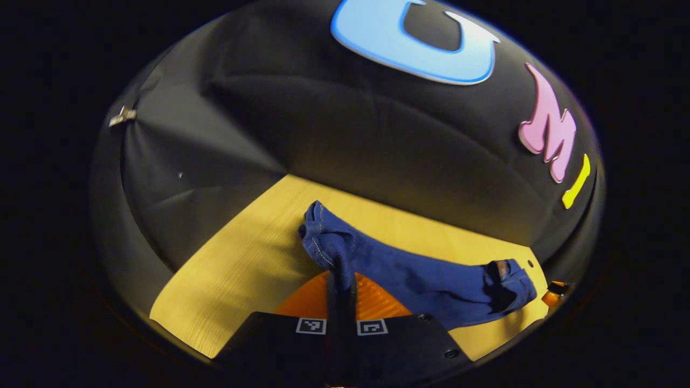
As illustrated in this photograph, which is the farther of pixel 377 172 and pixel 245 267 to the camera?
pixel 377 172

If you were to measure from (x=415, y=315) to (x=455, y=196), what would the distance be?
14.34 inches

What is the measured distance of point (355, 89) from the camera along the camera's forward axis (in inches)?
8.71

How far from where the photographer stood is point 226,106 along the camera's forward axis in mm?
255

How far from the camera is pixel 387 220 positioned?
416mm

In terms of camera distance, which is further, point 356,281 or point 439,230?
point 439,230

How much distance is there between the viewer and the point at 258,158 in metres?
0.371

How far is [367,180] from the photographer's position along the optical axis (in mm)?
379

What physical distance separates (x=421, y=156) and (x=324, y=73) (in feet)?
0.779

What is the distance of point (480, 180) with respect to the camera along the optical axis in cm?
28.7

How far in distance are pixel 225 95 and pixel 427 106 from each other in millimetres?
388

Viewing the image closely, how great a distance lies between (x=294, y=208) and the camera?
370 millimetres

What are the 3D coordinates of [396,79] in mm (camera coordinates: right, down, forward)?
(78, -199, 193)

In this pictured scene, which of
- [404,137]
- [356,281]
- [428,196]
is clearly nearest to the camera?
[356,281]

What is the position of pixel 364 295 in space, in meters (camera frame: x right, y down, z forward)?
(0.014, 0.078, 0.101)

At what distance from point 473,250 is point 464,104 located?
44.8cm

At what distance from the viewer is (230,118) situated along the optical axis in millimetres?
281

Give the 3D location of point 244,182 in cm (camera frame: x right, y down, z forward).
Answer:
(-25.5, -4.0, 38.7)

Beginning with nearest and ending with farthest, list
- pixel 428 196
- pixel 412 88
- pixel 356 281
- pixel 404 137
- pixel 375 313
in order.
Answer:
pixel 375 313 → pixel 356 281 → pixel 412 88 → pixel 404 137 → pixel 428 196

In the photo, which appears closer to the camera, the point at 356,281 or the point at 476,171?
the point at 356,281

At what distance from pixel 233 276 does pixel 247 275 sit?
0.024m

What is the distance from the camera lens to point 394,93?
0.699ft

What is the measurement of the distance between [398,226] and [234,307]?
392 mm
